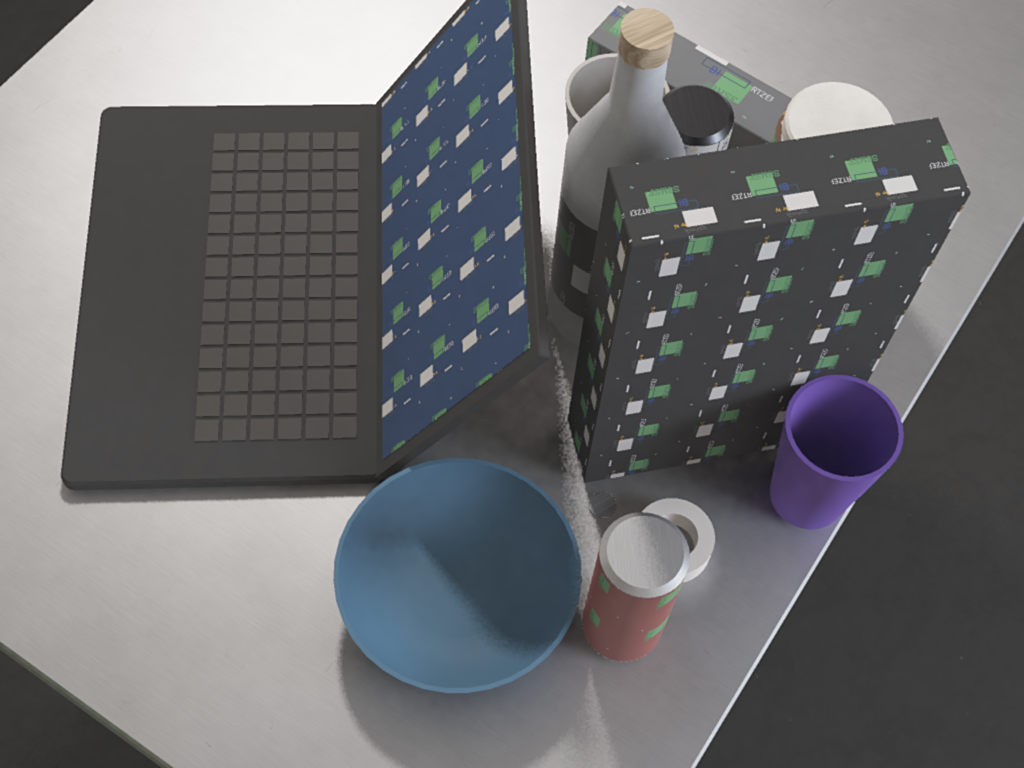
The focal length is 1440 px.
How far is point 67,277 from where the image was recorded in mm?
1066

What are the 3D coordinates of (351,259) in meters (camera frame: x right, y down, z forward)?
(-0.119, -0.092, 1.067)

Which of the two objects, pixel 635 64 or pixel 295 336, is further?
pixel 295 336

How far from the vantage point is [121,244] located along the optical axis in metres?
1.067

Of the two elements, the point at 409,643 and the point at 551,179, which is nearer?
the point at 409,643

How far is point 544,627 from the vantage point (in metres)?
0.934

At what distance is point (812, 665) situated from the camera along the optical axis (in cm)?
175.4

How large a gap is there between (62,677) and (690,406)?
1.441 feet

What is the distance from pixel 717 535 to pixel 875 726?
844 mm

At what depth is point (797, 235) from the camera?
76.5 centimetres

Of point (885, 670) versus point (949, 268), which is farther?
point (885, 670)

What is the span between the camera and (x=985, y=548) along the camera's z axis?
183.3cm

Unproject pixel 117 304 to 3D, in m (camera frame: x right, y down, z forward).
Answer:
(-0.285, -0.057, 1.043)

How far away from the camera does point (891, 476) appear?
1.875 m

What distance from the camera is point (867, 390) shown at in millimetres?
929

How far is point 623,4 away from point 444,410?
1.378 ft

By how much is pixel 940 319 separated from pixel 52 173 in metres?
0.683
